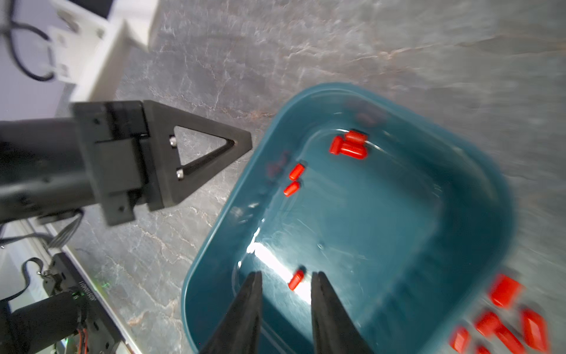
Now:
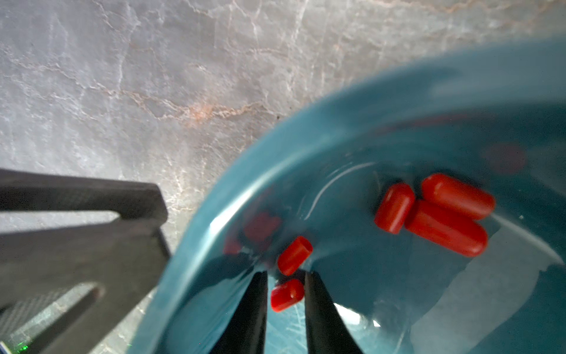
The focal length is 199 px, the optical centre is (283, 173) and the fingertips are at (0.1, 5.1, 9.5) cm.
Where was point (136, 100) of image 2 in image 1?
[223, 110]
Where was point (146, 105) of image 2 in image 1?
[229, 113]
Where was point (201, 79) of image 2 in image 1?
[257, 101]
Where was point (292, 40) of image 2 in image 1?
[297, 85]
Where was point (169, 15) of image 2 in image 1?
[245, 75]
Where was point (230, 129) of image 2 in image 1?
[269, 121]
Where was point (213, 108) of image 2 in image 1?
[262, 112]
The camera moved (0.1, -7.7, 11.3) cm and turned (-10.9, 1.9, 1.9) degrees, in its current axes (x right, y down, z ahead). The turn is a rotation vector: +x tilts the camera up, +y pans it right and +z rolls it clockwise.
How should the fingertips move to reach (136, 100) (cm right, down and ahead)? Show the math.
Match in image 1: (223, 110)
Lens distortion: small
Corrected for the turn = (223, 110) rotated by (10.9, -1.9, -1.9) degrees = (207, 67)
Disparity in x = 207 - 136 = 71 px
Pixels from centre = 207 - 283 = -76 px
Depth = (focal length * move right - pixels from centre * move ahead) / disparity = (199 * 0.1 - (-76) * 11.3) / 71 = (19.9 - (-858.8)) / 71 = 878.7 / 71 = 12.4 cm
Right of the camera: about -9.2 cm
Down from the camera: about -4.2 cm
Offset = (right, down, depth) - fingertips = (-9.2, -4.2, 12.4) - (0.1, 5.1, 9.5) = (-9.3, -9.3, 2.9) cm
Between the fingers? no
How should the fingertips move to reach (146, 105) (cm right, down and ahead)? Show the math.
Match in image 1: (229, 113)
Lens distortion: small
Corrected for the turn = (229, 113) rotated by (10.9, -1.9, -1.9) degrees = (214, 70)
Disparity in x = 214 - 146 = 68 px
Pixels from centre = 214 - 283 = -69 px
Depth = (focal length * move right - pixels from centre * move ahead) / disparity = (199 * 0.1 - (-69) * 11.3) / 68 = (19.9 - (-779.7)) / 68 = 799.6 / 68 = 11.8 cm
Right of the camera: about -8.2 cm
Down from the camera: about -3.7 cm
Offset = (right, down, depth) - fingertips = (-8.2, -3.7, 11.8) - (0.1, 5.1, 9.5) = (-8.3, -8.8, 2.3) cm
Between the fingers? no
